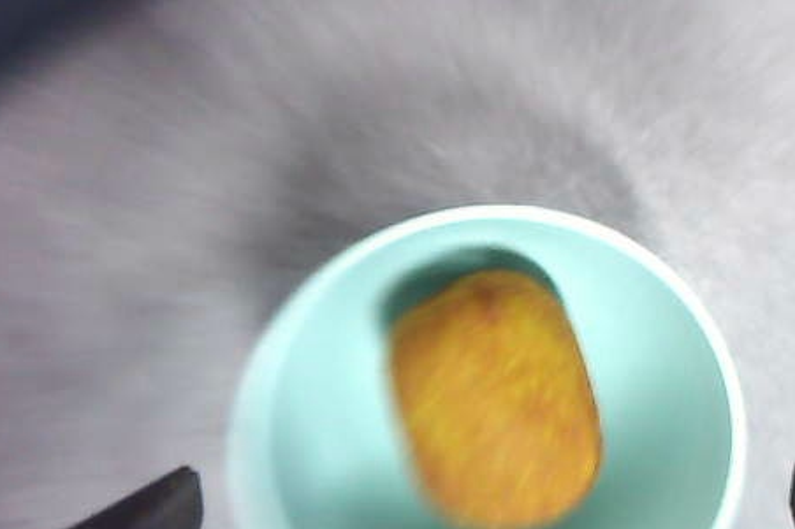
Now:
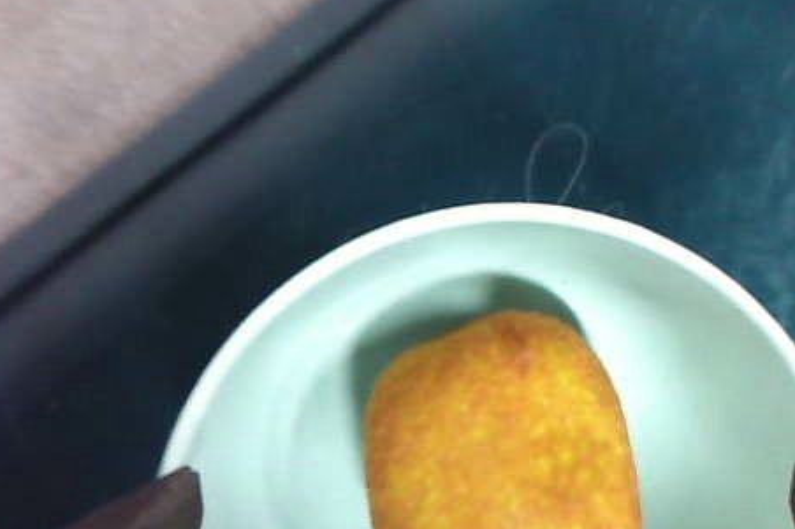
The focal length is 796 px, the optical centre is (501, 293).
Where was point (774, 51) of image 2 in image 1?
out of view
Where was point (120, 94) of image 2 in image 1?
out of view
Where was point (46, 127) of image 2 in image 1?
out of view
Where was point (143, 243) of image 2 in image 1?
out of view
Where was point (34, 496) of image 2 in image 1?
out of view
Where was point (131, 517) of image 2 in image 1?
on the gripper
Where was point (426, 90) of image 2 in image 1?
out of view
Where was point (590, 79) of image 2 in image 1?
out of view
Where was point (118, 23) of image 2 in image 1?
out of view
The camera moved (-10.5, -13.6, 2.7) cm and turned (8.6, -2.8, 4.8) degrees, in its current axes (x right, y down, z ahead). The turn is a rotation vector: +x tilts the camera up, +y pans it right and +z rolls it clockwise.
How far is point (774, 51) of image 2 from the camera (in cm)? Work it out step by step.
Same point in image 1: out of view, so can't triangulate
Depth by eye ≈ 19.2 cm
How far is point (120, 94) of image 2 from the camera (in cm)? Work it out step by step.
Same point in image 1: out of view, so can't triangulate
Depth by eye ≈ 18.9 cm
